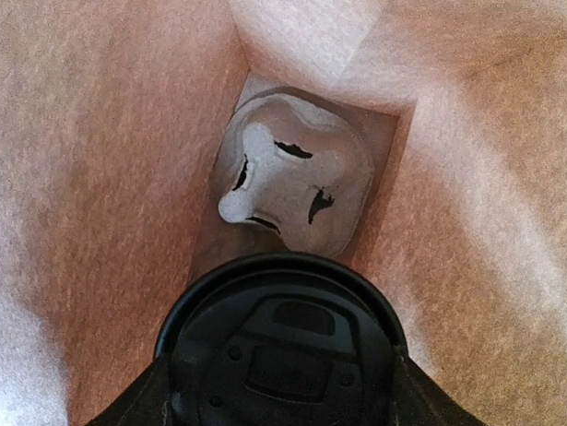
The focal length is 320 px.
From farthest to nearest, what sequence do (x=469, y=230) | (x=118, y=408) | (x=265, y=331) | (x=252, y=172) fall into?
(x=252, y=172), (x=469, y=230), (x=265, y=331), (x=118, y=408)

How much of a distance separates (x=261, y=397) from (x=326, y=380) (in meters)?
0.018

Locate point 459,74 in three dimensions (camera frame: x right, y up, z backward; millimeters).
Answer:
(78, 61, -117)

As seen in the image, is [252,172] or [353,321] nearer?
[353,321]

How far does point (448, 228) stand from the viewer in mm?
121

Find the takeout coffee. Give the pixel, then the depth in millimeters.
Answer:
[281,352], 81 millimeters

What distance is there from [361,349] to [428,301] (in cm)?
5.7

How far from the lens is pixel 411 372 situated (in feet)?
0.243

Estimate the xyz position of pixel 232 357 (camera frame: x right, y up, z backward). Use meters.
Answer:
(-0.014, -0.039, -0.080)

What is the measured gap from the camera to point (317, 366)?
0.261 ft

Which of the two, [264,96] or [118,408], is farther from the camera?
[264,96]

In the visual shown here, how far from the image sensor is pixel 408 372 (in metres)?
0.074

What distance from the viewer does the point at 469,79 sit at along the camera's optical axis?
0.117 meters

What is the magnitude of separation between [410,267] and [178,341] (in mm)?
109

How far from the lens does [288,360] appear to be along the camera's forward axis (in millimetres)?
80

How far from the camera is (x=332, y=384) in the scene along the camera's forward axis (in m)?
0.077

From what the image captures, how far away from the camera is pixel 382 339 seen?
0.272 ft

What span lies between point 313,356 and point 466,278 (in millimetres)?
65

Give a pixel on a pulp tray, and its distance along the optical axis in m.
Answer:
(293, 182), 0.173 m
